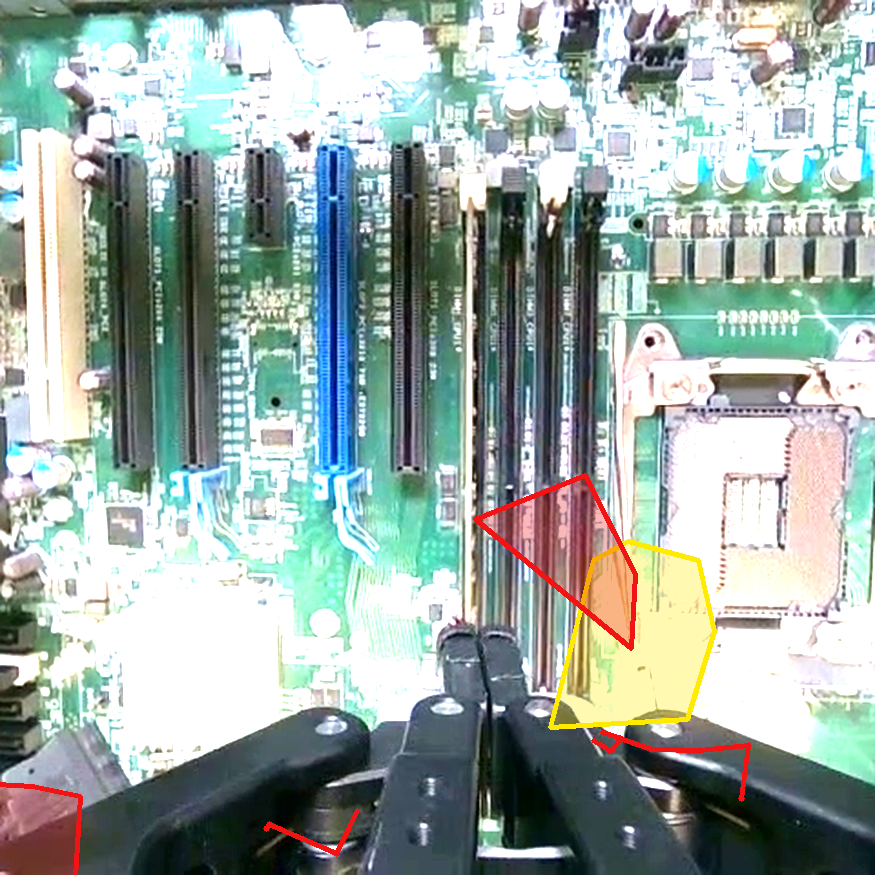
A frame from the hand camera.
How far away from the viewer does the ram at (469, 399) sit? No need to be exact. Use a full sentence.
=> The camera's distance to the ram at (469, 399) comes out to 184 millimeters.
